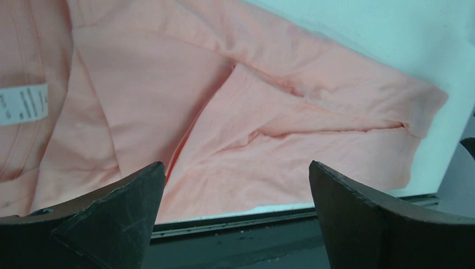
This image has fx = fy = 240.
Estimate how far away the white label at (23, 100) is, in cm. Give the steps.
Physical size ~ 2.6 cm
Edge pixels: (22, 86), (25, 122)
Apparent size = sqrt((25 - 22)**2 + (122 - 86)**2) = 36 px
Depth = focal length * physical size / apparent size = 240 * 2.6 / 36 = 17.3 cm
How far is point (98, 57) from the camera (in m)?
0.200
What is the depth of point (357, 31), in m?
0.334
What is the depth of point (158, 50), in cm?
21.9
